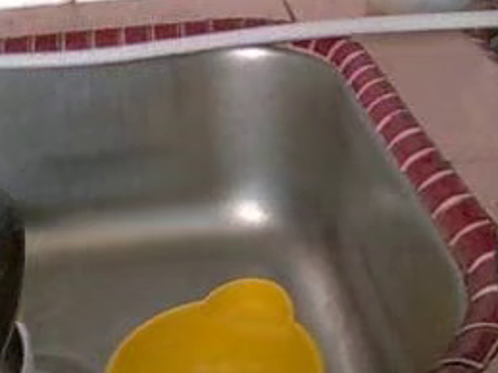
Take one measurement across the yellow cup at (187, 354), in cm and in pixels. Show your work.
True size ~ 10.5 cm
Endpoints: (108, 359), (317, 348)
Apparent size = sqrt((317 - 108)**2 + (359 - 348)**2) = 209 px
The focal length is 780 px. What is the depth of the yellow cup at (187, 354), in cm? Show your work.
Distance = focal length * true size / apparent size = 780 * 10.5 / 209 = 39.2 cm
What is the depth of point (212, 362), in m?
0.400
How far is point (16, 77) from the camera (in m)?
0.488
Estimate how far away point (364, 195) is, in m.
0.399
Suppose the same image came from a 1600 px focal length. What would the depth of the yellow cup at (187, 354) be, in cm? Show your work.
Distance = focal length * true size / apparent size = 1600 * 10.5 / 209 = 80.4 cm
